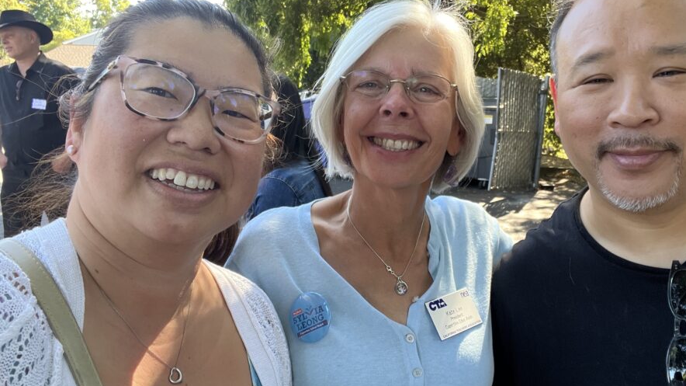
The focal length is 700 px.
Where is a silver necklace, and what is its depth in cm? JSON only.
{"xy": [171, 369], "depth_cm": 65.8}
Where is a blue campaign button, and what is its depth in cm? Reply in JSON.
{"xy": [310, 317], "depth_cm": 79.7}
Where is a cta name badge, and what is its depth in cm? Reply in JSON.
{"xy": [454, 314], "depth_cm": 83.5}
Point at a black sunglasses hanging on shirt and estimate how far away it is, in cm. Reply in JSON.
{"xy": [685, 346], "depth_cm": 69.7}
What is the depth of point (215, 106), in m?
0.66
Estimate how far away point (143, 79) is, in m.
0.64
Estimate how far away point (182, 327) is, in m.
0.70
